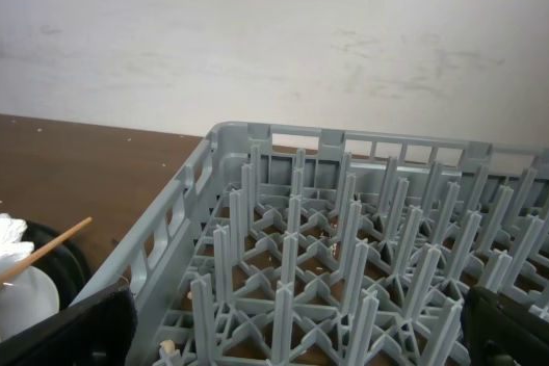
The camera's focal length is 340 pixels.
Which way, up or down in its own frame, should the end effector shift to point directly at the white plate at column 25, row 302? down
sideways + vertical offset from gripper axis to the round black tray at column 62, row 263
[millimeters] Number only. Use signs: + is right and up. [-224, -138]
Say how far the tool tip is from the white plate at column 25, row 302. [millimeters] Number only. 302
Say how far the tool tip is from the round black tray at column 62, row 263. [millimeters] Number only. 322
